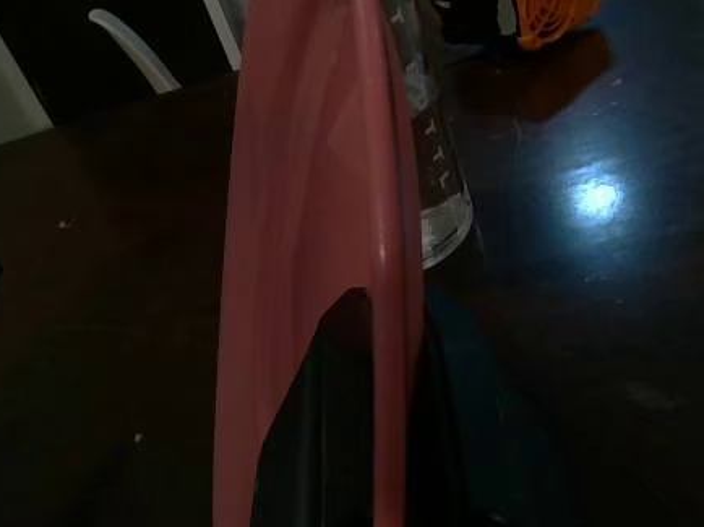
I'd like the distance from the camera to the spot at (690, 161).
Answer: Roughly 27.7 centimetres.
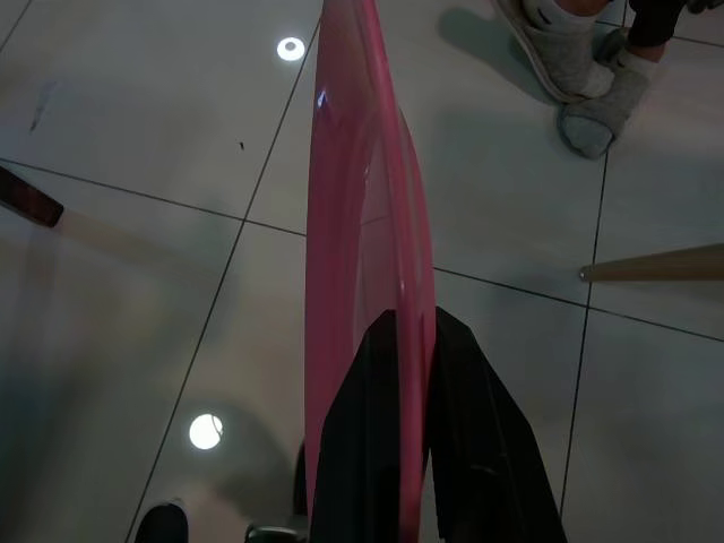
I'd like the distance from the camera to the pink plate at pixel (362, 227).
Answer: Roughly 16.6 centimetres.
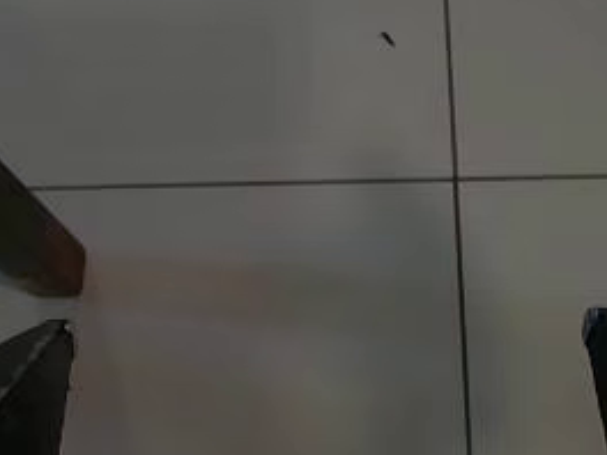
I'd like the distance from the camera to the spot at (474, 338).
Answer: Roughly 73.0 centimetres.
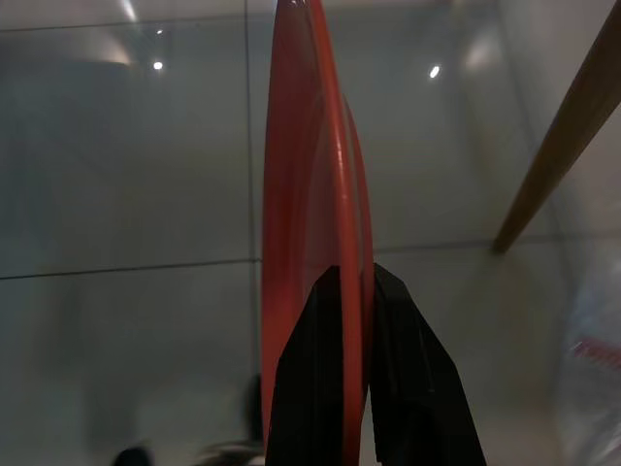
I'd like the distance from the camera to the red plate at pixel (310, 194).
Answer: Roughly 17.8 centimetres.
